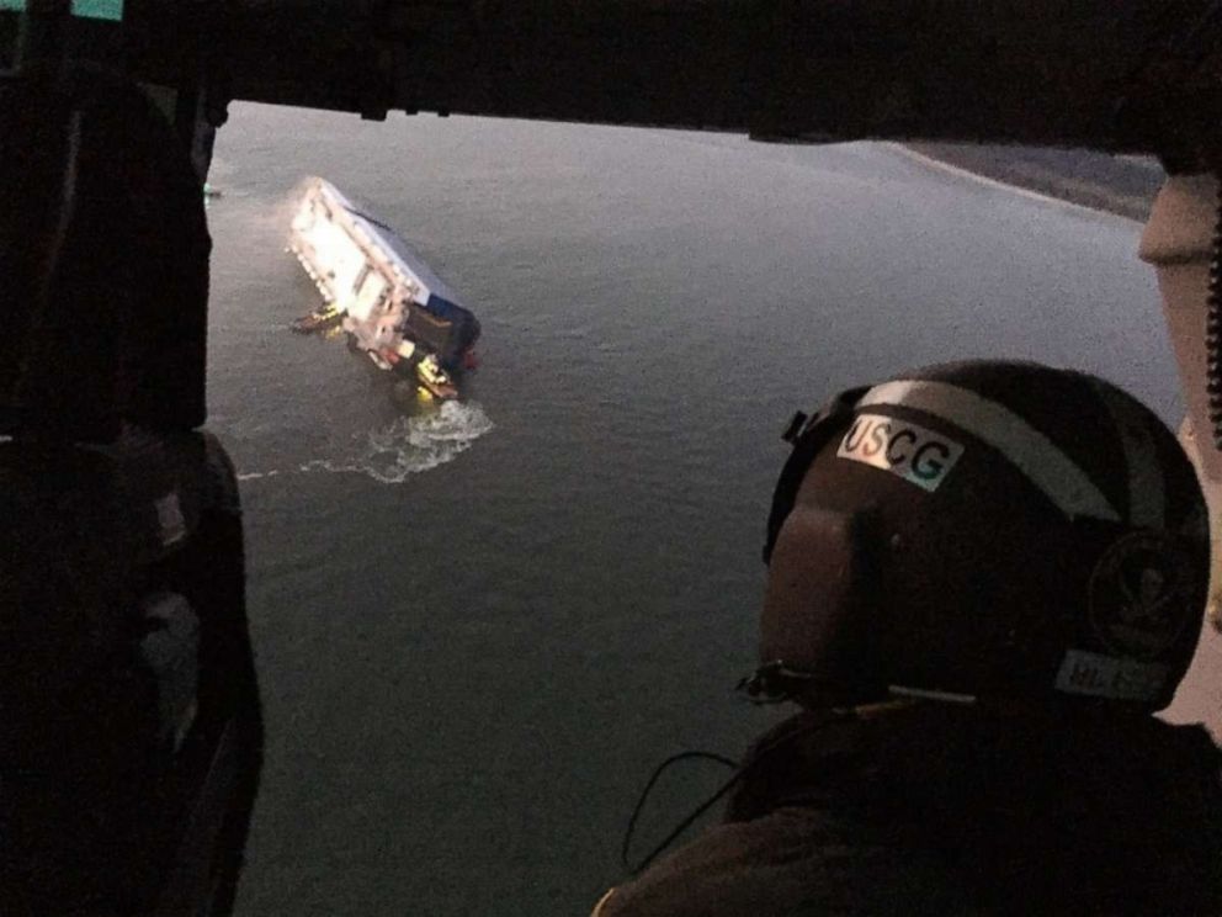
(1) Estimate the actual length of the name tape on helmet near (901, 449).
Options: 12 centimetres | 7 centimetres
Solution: 7 centimetres
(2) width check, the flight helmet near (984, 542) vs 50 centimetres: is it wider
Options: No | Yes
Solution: No
